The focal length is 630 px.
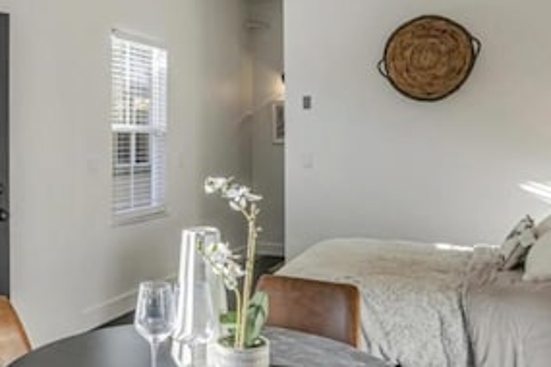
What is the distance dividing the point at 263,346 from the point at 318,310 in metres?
0.76

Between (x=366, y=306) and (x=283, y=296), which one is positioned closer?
(x=283, y=296)

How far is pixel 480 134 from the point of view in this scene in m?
5.24

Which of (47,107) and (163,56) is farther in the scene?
(163,56)

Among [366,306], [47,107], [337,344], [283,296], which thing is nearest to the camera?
[337,344]

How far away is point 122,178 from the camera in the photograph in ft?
16.1

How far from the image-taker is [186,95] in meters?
5.83

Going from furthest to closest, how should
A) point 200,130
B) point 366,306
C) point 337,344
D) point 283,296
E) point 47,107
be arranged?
1. point 200,130
2. point 47,107
3. point 366,306
4. point 283,296
5. point 337,344

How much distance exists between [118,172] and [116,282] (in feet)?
2.81

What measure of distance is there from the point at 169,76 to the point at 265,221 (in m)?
2.38

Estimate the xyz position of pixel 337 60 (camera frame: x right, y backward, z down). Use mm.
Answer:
(493, -5483, -1038)

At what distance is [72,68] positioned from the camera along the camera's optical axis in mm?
4074

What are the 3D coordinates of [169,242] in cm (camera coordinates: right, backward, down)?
(-95, -554, 52)

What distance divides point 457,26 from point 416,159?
3.52ft

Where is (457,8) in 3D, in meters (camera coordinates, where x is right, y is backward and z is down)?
(1.38, -5.23, -1.37)

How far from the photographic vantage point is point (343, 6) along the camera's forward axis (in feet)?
17.8

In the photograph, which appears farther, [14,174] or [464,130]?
[464,130]

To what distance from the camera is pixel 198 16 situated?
6022 millimetres

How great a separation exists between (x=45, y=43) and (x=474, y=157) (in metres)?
3.36

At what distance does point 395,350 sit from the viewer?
310cm

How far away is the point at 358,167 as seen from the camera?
548 centimetres

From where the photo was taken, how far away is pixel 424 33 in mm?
5224

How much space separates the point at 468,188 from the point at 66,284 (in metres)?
3.15
